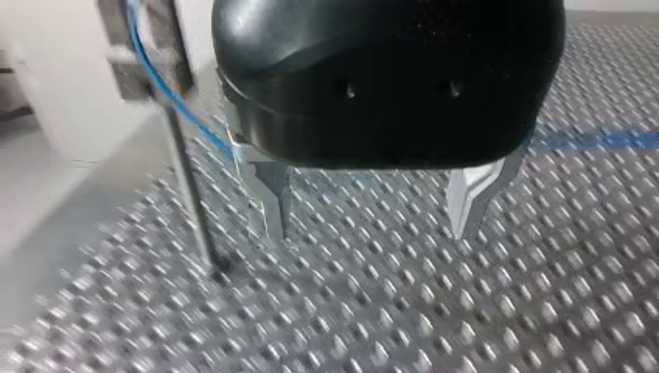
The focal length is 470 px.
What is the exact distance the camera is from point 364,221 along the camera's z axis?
0.986ft

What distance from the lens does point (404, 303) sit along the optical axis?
0.248 meters

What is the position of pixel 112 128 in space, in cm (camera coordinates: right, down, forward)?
(-72.5, -22.6, 155.7)

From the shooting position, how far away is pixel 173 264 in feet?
0.908

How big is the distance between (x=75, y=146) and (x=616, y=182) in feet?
5.578

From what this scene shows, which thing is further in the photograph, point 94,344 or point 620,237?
point 620,237

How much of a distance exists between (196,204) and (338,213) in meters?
0.097

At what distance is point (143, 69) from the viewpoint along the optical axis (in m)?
0.194

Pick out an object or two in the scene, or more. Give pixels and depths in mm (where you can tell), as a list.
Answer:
- post [182, 167]: 231 mm
- blue cable [156, 75]

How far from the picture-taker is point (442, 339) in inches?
9.04

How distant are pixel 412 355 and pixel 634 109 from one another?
0.320 meters

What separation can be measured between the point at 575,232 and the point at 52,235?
32.5 centimetres

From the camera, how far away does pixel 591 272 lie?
0.259 meters

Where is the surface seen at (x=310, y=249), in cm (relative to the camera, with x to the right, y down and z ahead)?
(-1.4, 3.1, 28.2)

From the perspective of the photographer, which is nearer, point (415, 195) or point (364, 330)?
point (364, 330)

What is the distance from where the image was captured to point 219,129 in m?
0.405

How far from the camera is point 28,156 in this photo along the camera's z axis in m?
1.743

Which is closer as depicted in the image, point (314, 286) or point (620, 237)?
point (314, 286)
